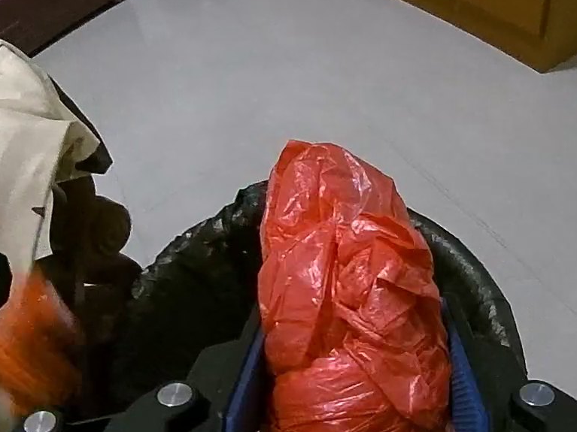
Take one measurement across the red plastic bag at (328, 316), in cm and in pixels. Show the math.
Real size ≈ 3.8 cm
Edge pixels: (263, 319), (440, 312)
Apparent size = √((440 − 263)² + (319 − 312)²) = 177 px
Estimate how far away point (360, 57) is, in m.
1.304
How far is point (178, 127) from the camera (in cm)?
115.6
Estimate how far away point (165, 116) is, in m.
1.191
